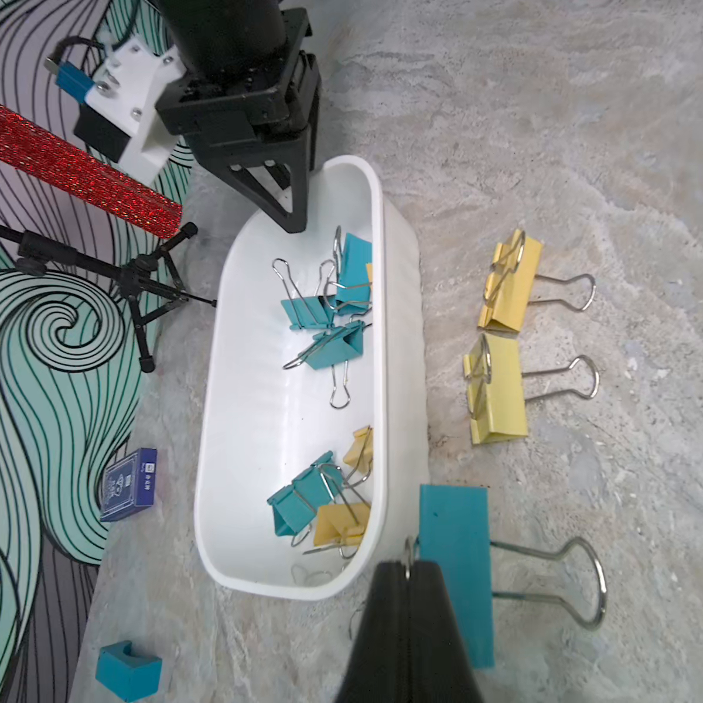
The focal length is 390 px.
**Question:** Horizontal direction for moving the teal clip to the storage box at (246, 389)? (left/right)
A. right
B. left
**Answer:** B

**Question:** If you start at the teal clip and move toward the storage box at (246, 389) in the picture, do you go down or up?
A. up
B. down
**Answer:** A

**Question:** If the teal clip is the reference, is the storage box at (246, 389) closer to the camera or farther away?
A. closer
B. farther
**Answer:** B

